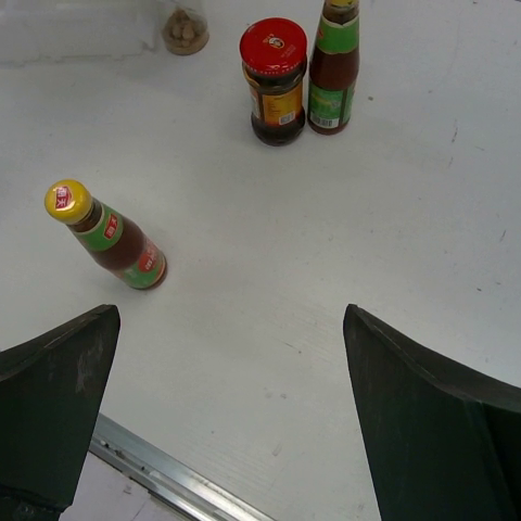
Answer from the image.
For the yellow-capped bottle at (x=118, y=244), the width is 44 mm.
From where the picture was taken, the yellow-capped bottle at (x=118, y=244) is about 378 mm away.
